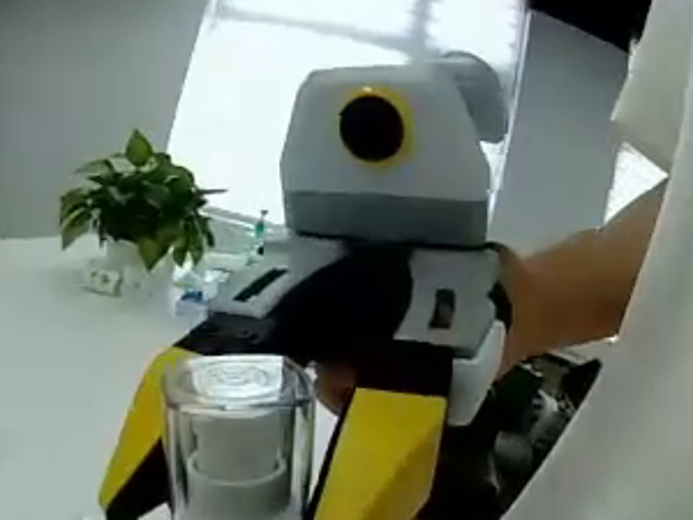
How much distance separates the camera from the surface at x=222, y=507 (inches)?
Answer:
3.1 in
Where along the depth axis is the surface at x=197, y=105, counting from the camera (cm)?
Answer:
252.2 cm
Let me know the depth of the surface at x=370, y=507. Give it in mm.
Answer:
78 mm
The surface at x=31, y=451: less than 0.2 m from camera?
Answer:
no
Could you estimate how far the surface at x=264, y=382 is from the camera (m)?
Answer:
0.089 m
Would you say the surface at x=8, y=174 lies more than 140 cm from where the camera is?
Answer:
yes
